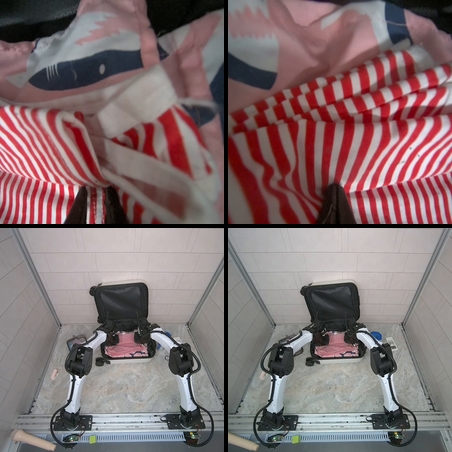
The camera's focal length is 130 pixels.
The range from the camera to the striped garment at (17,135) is 71 millimetres.
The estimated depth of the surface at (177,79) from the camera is 72 millimetres.
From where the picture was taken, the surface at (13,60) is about 93 millimetres away.
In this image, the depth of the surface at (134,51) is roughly 70 millimetres.
